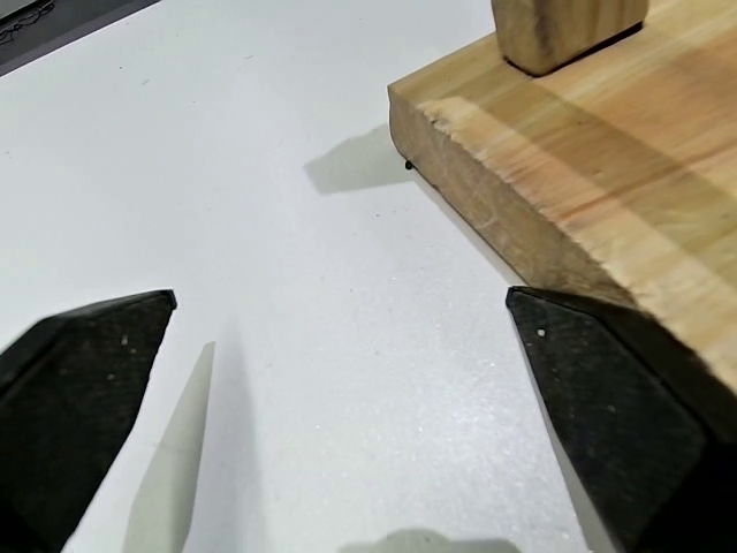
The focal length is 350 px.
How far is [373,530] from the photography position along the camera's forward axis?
0.08 m

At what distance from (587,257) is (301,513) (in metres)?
0.09

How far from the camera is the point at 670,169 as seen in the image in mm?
86

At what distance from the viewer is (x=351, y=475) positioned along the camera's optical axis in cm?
9.0

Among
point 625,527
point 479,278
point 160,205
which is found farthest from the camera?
point 160,205

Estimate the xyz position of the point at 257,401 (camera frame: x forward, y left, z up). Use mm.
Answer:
(105, 32, -34)

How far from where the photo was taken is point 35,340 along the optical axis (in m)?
0.06

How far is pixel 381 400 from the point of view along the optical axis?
0.10 m

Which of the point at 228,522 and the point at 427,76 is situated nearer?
the point at 228,522

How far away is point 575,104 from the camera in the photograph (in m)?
0.11

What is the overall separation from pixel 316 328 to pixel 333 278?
0.065ft

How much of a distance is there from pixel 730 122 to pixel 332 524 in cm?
14.5

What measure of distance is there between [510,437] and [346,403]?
0.04m

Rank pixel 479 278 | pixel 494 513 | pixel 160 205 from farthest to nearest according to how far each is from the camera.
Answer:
pixel 160 205 → pixel 479 278 → pixel 494 513

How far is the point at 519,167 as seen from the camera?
0.10 m

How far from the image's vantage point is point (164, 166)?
0.18 meters

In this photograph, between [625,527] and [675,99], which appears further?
[675,99]

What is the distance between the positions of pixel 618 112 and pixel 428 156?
0.06m

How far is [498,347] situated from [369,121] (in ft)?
0.41

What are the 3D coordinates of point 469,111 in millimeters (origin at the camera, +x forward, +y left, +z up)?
(116, -35, 59)

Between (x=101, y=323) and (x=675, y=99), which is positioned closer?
(x=101, y=323)

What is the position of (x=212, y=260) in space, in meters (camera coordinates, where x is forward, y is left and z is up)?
(0.140, 0.060, 0.011)

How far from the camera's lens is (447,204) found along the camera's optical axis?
130 mm
